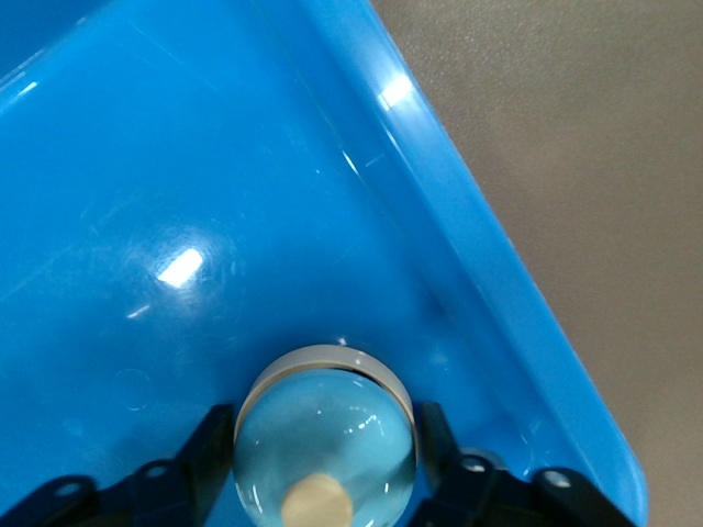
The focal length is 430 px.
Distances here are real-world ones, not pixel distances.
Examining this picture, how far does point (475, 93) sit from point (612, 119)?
47mm

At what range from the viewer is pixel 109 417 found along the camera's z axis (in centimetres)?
15.7

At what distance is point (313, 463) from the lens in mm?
117

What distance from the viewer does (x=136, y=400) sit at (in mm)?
156

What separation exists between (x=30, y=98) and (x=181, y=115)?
0.167 feet

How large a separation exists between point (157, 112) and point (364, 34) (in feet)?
0.247

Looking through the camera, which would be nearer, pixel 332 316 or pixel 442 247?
pixel 442 247

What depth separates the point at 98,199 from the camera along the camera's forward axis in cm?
14.4

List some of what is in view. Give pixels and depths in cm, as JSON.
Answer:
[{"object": "blue bell", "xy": [325, 445], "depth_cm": 11.9}]

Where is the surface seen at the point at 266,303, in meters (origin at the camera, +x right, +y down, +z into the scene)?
(-0.031, 0.013, 0.149)

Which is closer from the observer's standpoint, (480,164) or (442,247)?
(442,247)

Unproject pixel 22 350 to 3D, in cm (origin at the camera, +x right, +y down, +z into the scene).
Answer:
(-12.0, 3.1, 15.3)

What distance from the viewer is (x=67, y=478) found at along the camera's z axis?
0.339ft

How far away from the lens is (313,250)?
0.146m

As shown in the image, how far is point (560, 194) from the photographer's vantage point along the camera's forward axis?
0.144 metres

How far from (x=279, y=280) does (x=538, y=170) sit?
0.096m

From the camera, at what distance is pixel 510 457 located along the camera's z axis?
148 millimetres
